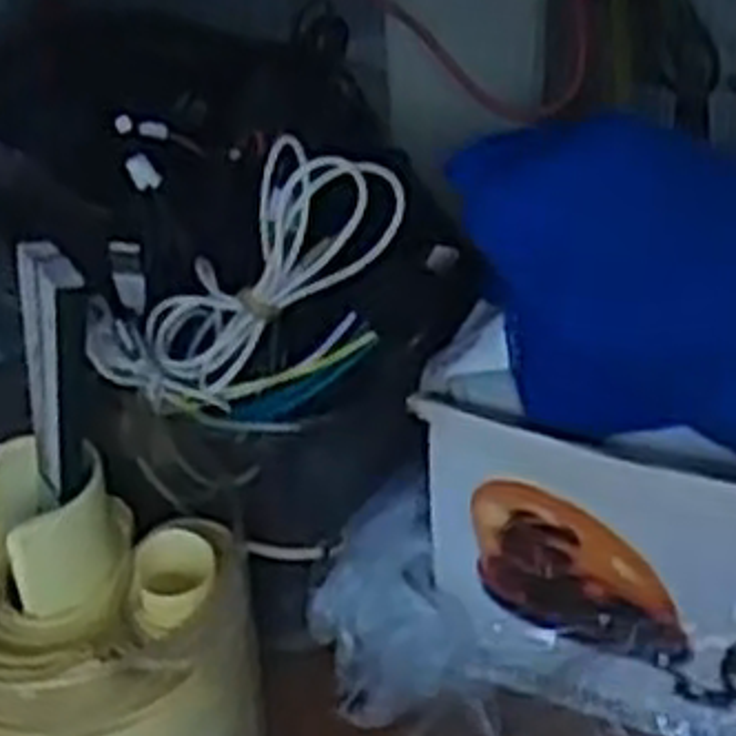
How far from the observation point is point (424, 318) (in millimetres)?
534

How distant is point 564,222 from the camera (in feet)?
1.733

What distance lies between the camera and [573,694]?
0.582 metres

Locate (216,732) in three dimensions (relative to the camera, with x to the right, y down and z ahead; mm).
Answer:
(-51, 122, 519)

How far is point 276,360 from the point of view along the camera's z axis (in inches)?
21.31

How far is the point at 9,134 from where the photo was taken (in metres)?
0.682

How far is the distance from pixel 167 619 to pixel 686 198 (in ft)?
0.736

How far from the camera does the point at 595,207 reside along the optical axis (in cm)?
52.8

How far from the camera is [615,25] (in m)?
0.626

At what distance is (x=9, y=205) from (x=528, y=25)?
24.8 centimetres

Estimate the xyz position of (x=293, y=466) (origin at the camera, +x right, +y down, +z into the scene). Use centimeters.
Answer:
(-2.8, 3.7, 59.0)

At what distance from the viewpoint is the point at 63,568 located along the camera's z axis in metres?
0.519

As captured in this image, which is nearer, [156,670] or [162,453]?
[156,670]

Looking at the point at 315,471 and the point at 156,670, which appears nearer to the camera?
the point at 156,670

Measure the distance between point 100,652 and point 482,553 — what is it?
0.141 metres

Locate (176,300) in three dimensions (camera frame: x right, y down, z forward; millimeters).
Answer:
(-67, -24, 542)

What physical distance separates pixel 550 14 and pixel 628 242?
138 millimetres

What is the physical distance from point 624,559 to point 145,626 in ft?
0.531

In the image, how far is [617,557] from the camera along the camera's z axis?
526 mm

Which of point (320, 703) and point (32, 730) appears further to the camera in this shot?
point (320, 703)

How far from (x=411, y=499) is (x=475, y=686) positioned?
0.278ft
